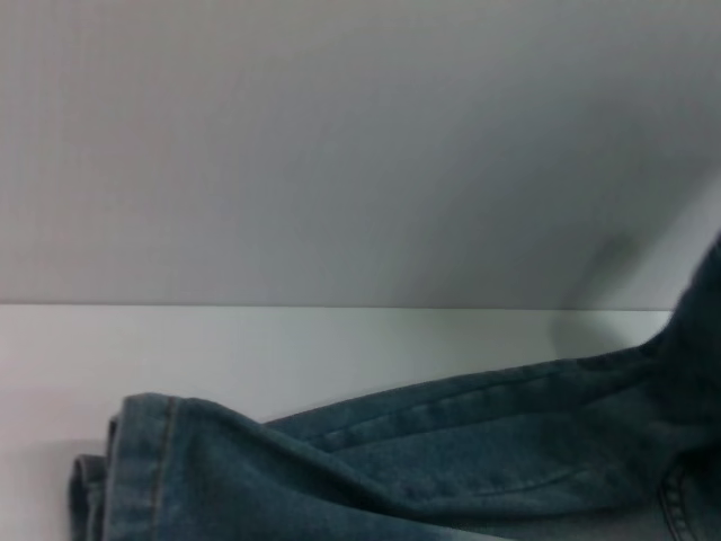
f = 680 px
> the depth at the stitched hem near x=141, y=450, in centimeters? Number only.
21.7
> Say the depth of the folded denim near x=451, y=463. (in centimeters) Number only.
29.9
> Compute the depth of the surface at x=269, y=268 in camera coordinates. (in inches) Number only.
14.2
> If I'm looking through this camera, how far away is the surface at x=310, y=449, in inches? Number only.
10.0
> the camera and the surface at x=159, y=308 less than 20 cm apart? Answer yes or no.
no
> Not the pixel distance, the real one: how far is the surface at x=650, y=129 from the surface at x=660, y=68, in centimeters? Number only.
3.6
